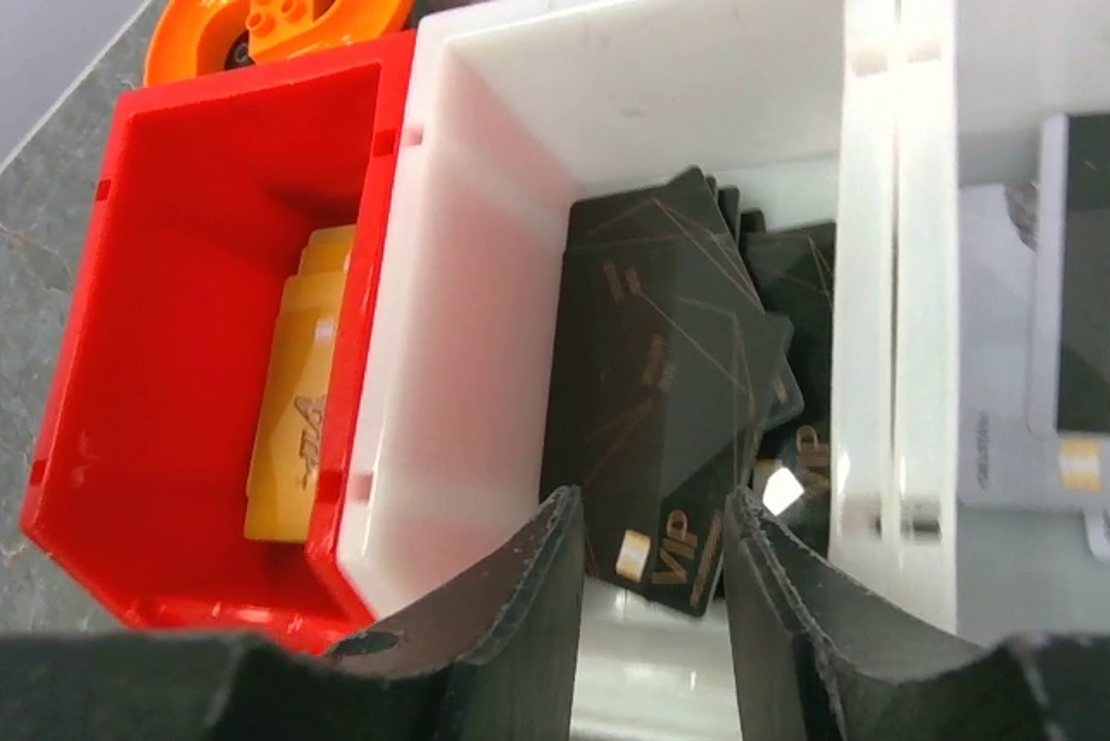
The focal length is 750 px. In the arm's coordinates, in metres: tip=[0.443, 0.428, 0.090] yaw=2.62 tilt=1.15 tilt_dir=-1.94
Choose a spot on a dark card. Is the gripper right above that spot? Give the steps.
Dark card: at (672, 344)
Spot straight below the gripper: (728, 528)
Offset right in the image ≈ -0.014 m
Offset up in the image ≈ 0.053 m
Image right, in the arm's axes = (cos(yaw), sin(yaw)) = (cos(2.62), sin(2.62)) = (-0.867, 0.498)
Image up, in the arm's axes = (-sin(yaw), cos(yaw)) = (-0.498, -0.867)
Move = offset right × image right + offset up × image up = -0.014 × (-0.867, 0.498) + 0.053 × (-0.498, -0.867) = (-0.014, -0.053) m
Target = tip + move = (0.443, 0.428) + (-0.014, -0.053) = (0.429, 0.375) m
Length of the move = √((-0.014)² + (-0.053)²) = 0.055 m
Lined up (within 0.02 m)? 0.055 ≥ 0.02, so no
